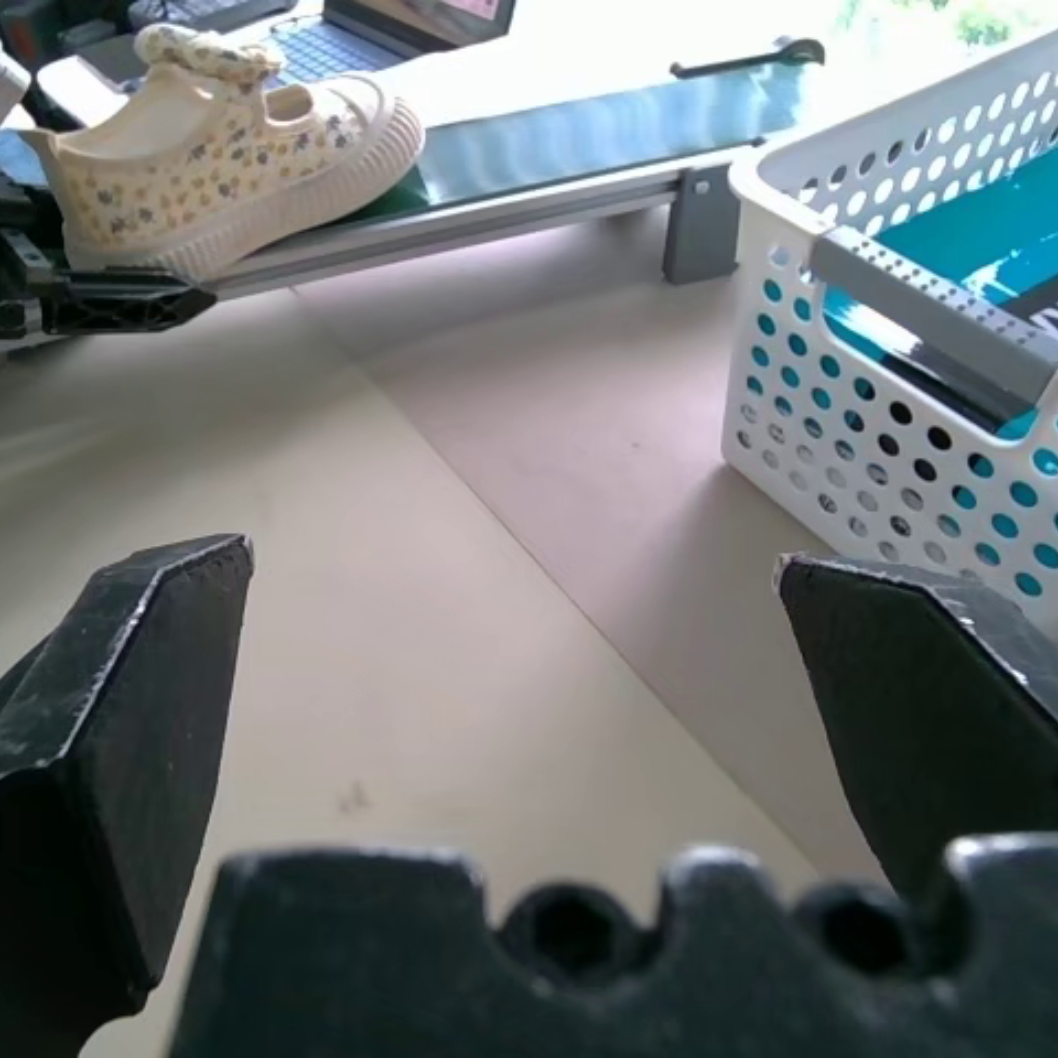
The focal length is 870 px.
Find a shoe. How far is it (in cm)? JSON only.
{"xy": [223, 135], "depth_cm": 35.6}
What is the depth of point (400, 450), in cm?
40.4
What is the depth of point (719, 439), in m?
0.391
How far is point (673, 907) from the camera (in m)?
0.050
